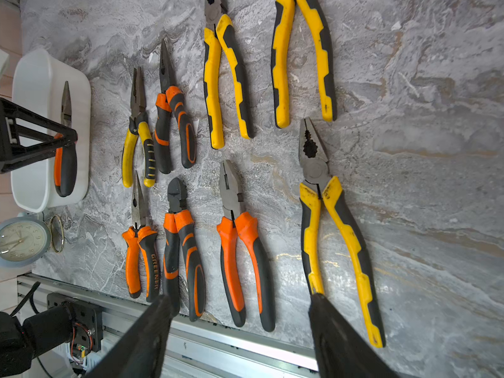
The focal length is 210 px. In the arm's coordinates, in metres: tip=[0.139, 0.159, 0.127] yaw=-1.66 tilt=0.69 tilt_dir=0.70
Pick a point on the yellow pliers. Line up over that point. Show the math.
Yellow pliers: pixel (280, 51)
Spot straight below the gripper: (304, 249)
Offset right in the picture ≈ -0.022 m
Offset up in the picture ≈ 0.167 m
Picture right, in the arm's axes = (cos(yaw), sin(yaw)) = (cos(-1.66), sin(-1.66)) = (-0.089, -0.996)
Picture up, in the arm's axes = (-sin(yaw), cos(yaw)) = (0.996, -0.089)
Move = offset right × picture right + offset up × picture up = -0.022 × (-0.089, -0.996) + 0.167 × (0.996, -0.089) = (0.168, 0.007) m
Goal = tip + move = (0.139, 0.159) + (0.168, 0.007) = (0.307, 0.166) m
Distance to move = √(0.168² + 0.007²) = 0.168 m
Lined up before the move (within 0.02 m)? 0.168 ≥ 0.02, so no
